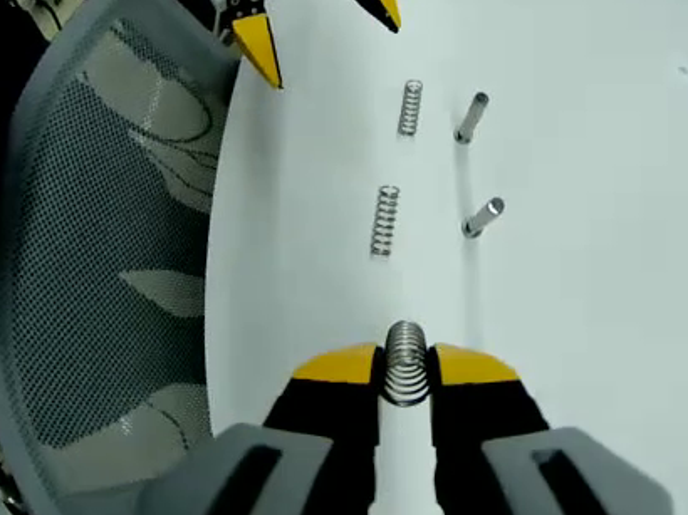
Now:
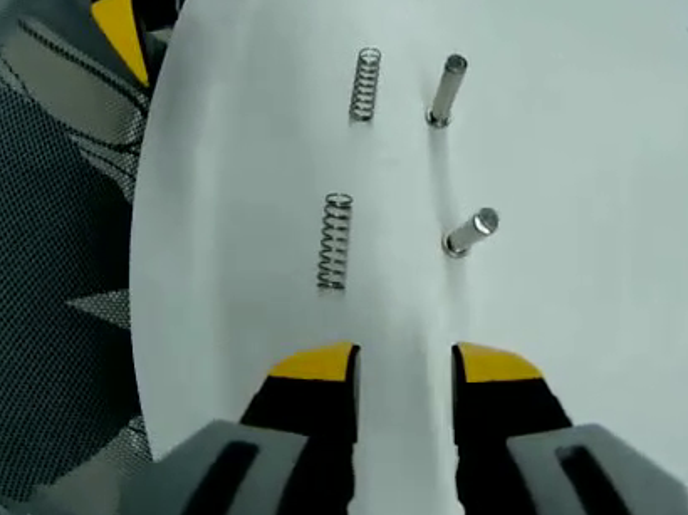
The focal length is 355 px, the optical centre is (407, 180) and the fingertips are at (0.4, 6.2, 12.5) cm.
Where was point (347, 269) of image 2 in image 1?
[392, 241]
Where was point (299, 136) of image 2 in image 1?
[359, 144]
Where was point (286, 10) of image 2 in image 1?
[353, 40]
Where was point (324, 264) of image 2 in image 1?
[376, 236]
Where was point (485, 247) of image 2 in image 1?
[493, 232]
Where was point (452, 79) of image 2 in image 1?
[477, 109]
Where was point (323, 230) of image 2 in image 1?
[376, 213]
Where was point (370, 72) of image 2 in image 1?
[414, 99]
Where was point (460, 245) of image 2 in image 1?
[476, 228]
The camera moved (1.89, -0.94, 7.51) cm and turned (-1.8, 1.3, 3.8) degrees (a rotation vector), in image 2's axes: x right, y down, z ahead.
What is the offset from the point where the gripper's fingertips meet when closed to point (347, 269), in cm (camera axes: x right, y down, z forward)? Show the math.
Same point in image 1: (392, 241)
Lens distortion: small
Without the rotation = (392, 241) rotated by (1.8, -1.3, -3.8) degrees = (388, 231)
Shift in x = 388 - 347 = 41 px
Pixels from centre = 388 - 407 = -19 px
Depth = (focal length * move right - pixels from centre * move ahead) / shift = (355 * 1.89 - (-19) * 7.51) / 41 = (670.95 - (-142.69)) / 41 = 813.64 / 41 = 19.8 cm
Right of the camera ~ -3.5 cm
Down from the camera ~ 5.1 cm
Offset = (right, down, depth) - fingertips = (-3.5, 5.1, 19.8) - (0.4, 6.2, 12.5) = (-3.9, -1.1, 7.3) cm
Is that point where the fingertips would close? no
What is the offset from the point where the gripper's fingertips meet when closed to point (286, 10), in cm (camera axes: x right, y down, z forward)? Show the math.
Same point in image 1: (353, 40)
Lens distortion: too large to triangulate
Depth ~ 25.2 cm
Right of the camera ~ -9.8 cm
Down from the camera ~ -13.7 cm
Offset = (right, down, depth) - fingertips = (-9.8, -13.7, 25.2) - (0.4, 6.2, 12.5) = (-10.2, -19.9, 12.7) cm
Is that point where the fingertips would close? no
